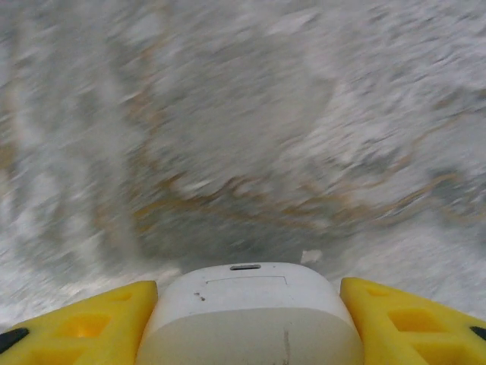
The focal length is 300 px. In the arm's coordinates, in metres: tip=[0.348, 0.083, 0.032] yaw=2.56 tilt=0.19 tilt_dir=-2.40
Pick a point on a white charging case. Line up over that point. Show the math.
White charging case: at (250, 305)
Going straight down, the gripper lands at: (247, 295)
Offset right in the picture: about 0.000 m
Offset up in the picture: about 0.013 m (measured parallel to the ground, though from here the point appears below the landing spot)
Picture right, in the arm's axes = (cos(yaw), sin(yaw)) = (cos(2.56), sin(2.56)) = (-0.836, 0.549)
Picture up, in the arm's axes = (-sin(yaw), cos(yaw)) = (-0.549, -0.836)
Move = offset right * picture right + offset up * picture up = 0.000 * (-0.836, 0.549) + 0.013 * (-0.549, -0.836) = (-0.007, -0.011) m
Goal = tip + move = (0.348, 0.083) + (-0.007, -0.011) = (0.341, 0.072) m
Distance to move = sqrt((-0.007)^2 + (-0.011)^2) = 0.013 m
Already lined up (within 0.02 m)? 0.013 < 0.02, so yes
